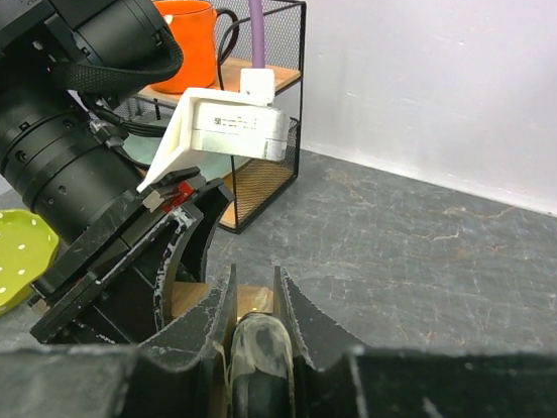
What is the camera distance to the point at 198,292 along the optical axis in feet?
0.758

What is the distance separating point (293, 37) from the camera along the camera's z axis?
19.82 inches

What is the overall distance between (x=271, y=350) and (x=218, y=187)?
6.51 inches

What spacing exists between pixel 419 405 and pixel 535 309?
0.486m

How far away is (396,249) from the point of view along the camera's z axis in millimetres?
500

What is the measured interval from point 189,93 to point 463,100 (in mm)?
502

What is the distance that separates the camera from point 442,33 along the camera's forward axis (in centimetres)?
53.2

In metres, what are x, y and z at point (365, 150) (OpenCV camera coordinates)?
(0.146, -0.097, 0.673)

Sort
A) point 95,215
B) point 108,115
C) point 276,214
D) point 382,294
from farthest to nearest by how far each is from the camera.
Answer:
point 276,214 > point 382,294 > point 108,115 > point 95,215

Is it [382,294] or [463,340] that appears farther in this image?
[382,294]

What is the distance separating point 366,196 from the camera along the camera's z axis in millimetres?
590

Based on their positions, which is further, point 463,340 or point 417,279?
point 417,279

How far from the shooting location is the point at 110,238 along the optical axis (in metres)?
0.183

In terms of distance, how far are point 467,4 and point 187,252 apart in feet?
1.576

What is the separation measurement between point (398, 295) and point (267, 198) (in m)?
0.222

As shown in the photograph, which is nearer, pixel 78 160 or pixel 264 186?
pixel 78 160

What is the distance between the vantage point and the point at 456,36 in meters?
0.527

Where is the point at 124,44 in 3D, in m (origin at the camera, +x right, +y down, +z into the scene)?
(-0.080, -0.086, 0.204)

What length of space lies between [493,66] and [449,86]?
0.189 ft

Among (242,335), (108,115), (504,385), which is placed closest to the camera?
(504,385)

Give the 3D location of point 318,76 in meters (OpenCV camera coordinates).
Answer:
(0.064, -0.214, 0.644)

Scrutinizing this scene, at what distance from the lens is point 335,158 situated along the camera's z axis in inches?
26.53

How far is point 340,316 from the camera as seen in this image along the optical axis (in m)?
0.417
